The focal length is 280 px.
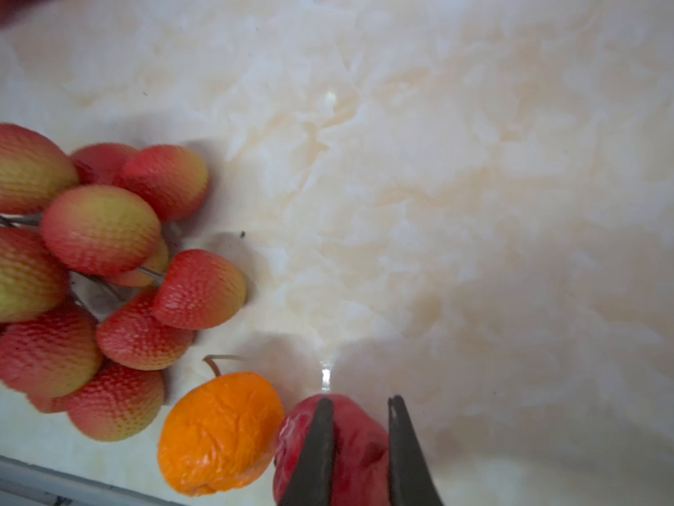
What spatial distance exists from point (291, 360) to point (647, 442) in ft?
0.509

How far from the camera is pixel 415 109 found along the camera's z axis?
135 mm

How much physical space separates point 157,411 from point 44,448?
119 millimetres

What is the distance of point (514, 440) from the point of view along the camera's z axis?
4.62 inches

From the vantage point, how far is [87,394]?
5.72 inches

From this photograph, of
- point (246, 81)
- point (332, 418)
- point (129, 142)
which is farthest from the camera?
point (129, 142)

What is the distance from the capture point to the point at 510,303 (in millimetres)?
119

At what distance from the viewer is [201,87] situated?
0.176m

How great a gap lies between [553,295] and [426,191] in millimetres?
69

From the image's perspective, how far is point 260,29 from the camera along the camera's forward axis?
0.538ft

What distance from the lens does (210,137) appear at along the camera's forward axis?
17.2cm

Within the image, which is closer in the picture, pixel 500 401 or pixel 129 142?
pixel 500 401

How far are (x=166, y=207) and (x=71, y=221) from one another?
0.038 meters

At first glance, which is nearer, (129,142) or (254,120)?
(254,120)

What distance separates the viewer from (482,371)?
12.2cm

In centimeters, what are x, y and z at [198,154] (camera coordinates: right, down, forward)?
(-8.1, -5.4, 17.4)

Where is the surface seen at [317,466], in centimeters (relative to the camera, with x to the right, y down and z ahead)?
(-0.4, 4.7, 6.6)

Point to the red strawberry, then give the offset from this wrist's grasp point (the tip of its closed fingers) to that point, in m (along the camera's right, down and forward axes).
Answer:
(359, 442), offset (0.001, 0.004, -0.006)
